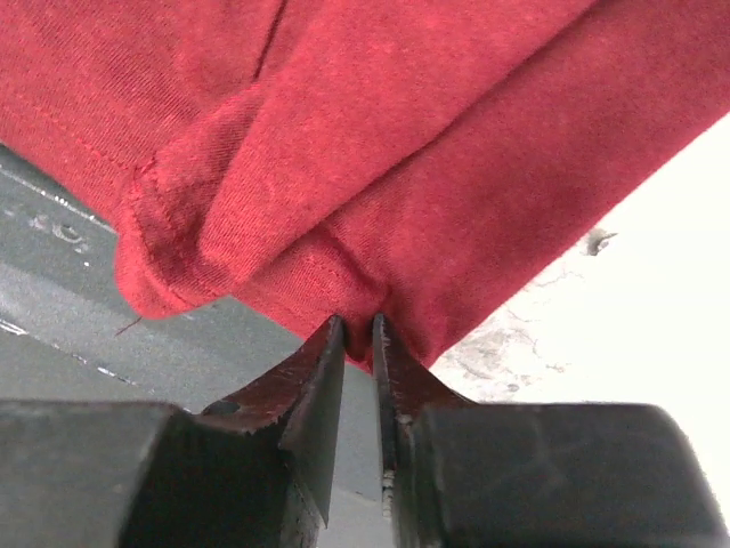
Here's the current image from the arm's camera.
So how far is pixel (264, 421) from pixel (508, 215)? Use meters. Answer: About 0.086 m, straight-line.
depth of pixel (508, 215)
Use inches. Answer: The depth is 4.7 in.
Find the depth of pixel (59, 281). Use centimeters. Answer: It's roughly 15.8 cm from the lens.
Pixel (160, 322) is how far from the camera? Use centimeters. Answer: It's roughly 16.2 cm from the lens.
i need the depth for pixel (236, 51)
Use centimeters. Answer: Roughly 10.6 cm from the viewpoint.
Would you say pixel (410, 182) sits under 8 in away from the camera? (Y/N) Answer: Y
